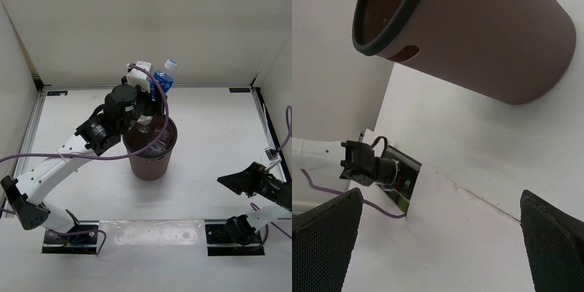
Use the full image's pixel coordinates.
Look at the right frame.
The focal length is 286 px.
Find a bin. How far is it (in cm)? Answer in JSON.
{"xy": [495, 46], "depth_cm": 32.1}
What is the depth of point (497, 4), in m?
0.291
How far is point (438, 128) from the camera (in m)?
0.616
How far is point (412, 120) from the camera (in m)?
0.719
